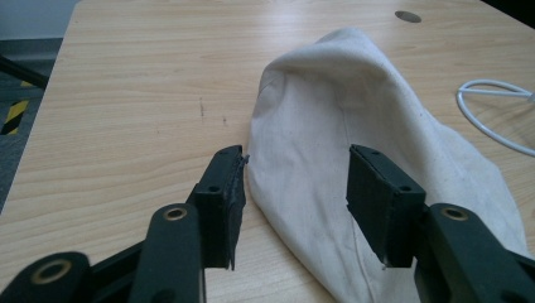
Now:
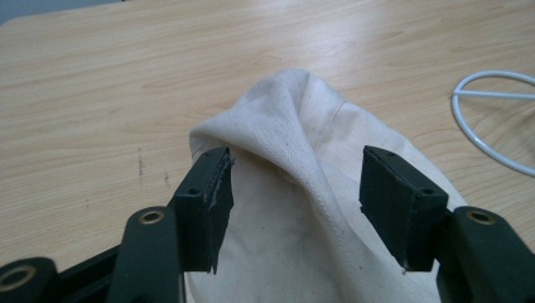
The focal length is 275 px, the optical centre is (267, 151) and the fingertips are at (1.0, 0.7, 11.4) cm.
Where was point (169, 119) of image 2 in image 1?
[225, 81]
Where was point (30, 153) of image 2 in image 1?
[108, 90]
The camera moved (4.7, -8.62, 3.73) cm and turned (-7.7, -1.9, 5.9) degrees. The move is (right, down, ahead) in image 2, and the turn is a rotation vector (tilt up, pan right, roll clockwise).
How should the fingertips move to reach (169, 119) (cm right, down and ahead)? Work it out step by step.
In image 1: (225, 81)
Lens distortion: small
Corrected for the turn = (225, 81) rotated by (7.7, 1.9, -5.9) degrees = (223, 45)
Shift in y = 45 - 119 = -74 px
Pixels from centre = 45 - 151 = -106 px
Depth = (focal length · move down - pixels from centre · move ahead) / shift = (275 · (-8.62) - (-106) · 3.73) / (-74) = (-2370.5 - (-395.38)) / (-74) = -1975.12 / (-74) = 26.7 cm
Right of the camera = (x - centre x) · depth / focal length = (169 - 267) · 26.7 / 275 = -9.5 cm
Down from the camera = (y - centre y) · depth / focal length = (119 - 151) · 26.7 / 275 = -3.1 cm
From the fingertips = (right, down, depth) - fingertips = (-9.5, -3.1, 26.7) - (1.0, 0.7, 11.4) = (-10.5, -3.8, 15.3) cm
Between the fingers? no
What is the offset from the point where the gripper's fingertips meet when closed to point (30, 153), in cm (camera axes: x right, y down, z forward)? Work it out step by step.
In image 1: (108, 90)
Lens distortion: small
Corrected for the turn = (108, 90) rotated by (7.7, 1.9, -5.9) degrees = (107, 68)
Shift in y = 68 - 153 = -85 px
Pixels from centre = 68 - 151 = -83 px
Depth = (focal length · move down - pixels from centre · move ahead) / shift = (275 · (-8.62) - (-83) · 3.73) / (-85) = (-2370.5 - (-309.59)) / (-85) = -2060.91 / (-85) = 24.2 cm
Right of the camera ≈ -21.1 cm
Down from the camera ≈ 0.2 cm
From the fingertips = (right, down, depth) - fingertips = (-21.1, 0.2, 24.2) - (1.0, 0.7, 11.4) = (-22.1, -0.5, 12.8) cm
Between the fingers? no
